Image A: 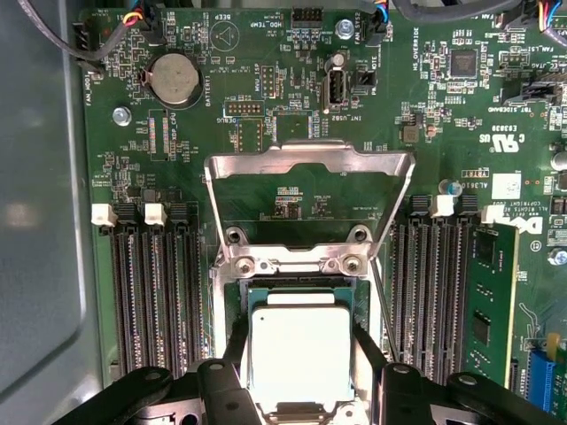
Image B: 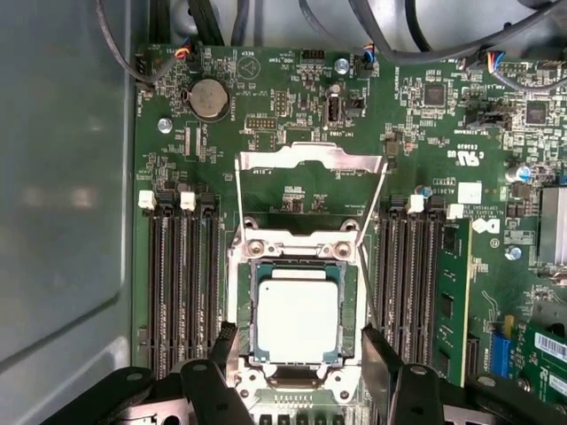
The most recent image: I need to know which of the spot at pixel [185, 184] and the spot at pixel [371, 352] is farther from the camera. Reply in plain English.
It's the spot at pixel [185, 184].
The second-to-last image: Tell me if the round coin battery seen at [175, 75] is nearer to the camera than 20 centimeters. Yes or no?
Yes.
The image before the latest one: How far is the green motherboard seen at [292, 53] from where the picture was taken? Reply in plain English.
It's roughly 14.9 centimeters from the lens.
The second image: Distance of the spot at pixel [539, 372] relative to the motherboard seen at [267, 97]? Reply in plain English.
Around 19.5 centimeters.
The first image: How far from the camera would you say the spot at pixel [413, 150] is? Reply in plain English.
Maybe 15.5 centimeters.
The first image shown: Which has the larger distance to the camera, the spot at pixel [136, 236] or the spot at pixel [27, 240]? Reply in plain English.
The more distant is the spot at pixel [136, 236].
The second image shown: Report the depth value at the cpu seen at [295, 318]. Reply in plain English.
Roughly 18.7 centimeters from the viewpoint.
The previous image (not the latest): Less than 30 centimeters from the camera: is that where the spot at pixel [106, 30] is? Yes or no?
Yes.
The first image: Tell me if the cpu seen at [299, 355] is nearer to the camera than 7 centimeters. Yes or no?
No.
